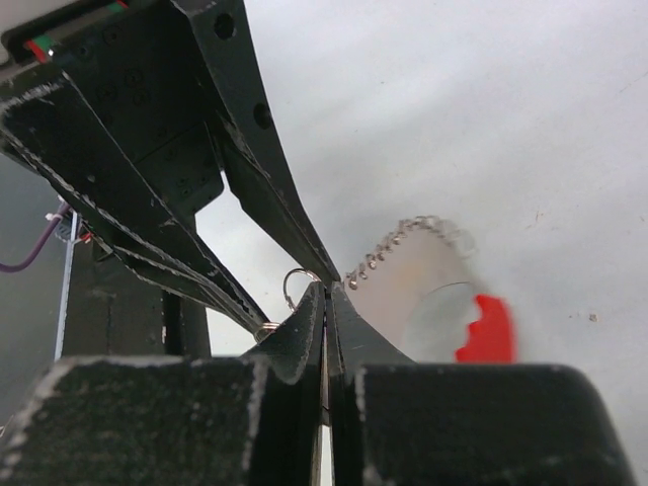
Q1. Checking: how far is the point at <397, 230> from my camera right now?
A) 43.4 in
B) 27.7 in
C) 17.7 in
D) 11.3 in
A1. D

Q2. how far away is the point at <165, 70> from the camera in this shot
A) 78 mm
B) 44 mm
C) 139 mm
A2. C

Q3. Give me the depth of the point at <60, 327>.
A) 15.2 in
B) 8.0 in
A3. A

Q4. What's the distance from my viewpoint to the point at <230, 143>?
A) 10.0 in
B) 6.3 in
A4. B

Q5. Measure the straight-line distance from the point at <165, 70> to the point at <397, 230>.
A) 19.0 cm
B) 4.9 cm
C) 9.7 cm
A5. A

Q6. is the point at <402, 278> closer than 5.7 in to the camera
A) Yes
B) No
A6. B

